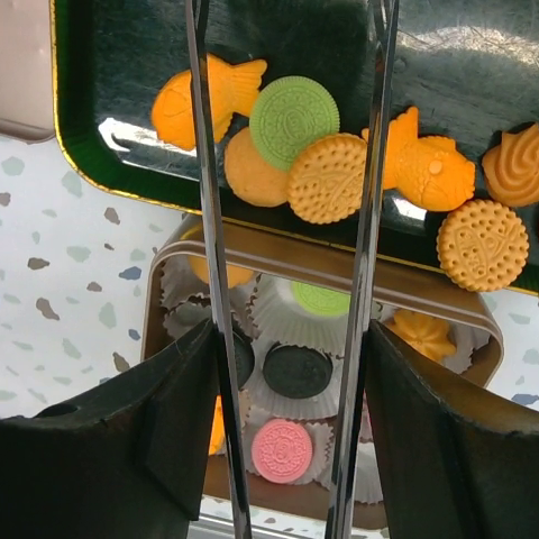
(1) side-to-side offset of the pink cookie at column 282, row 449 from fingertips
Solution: Left 0.8 centimeters.
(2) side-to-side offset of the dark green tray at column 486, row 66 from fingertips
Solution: Right 9.2 centimeters.
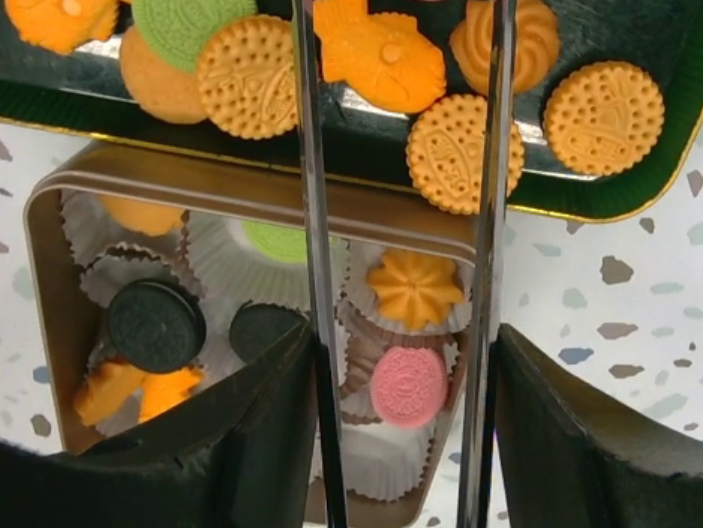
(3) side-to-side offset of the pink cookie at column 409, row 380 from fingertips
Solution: Right 0.1 centimeters.
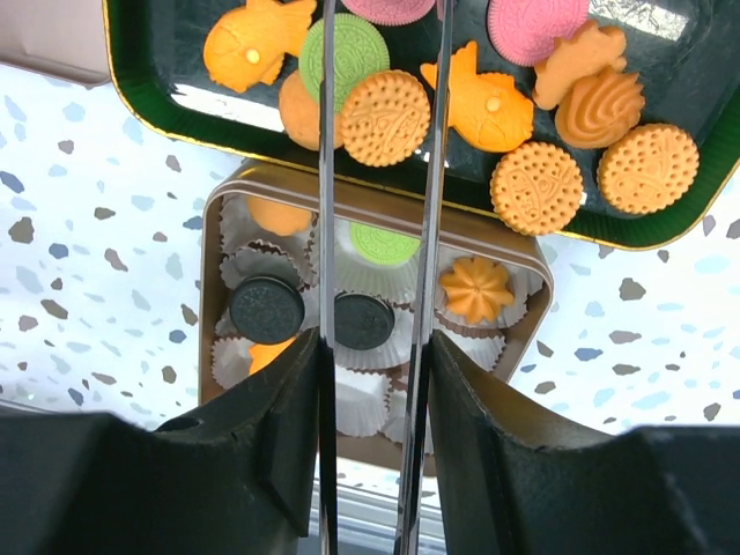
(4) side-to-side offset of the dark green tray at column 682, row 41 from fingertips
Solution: Right 14.5 centimeters.
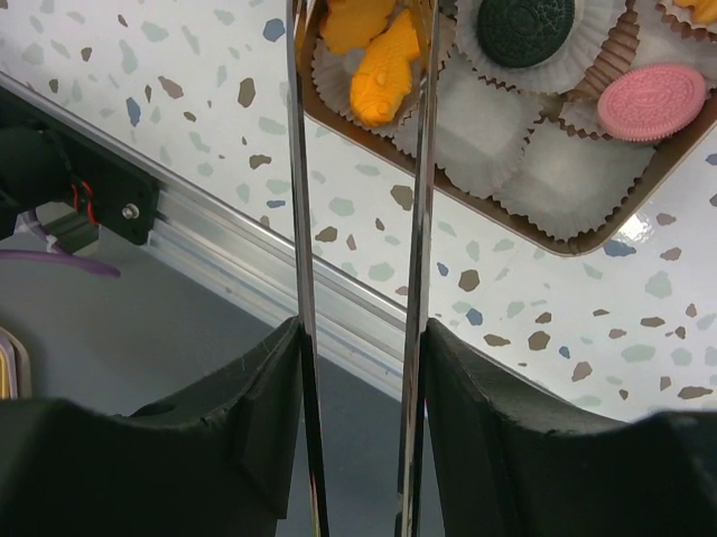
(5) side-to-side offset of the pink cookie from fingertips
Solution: Right 13.6 centimeters.
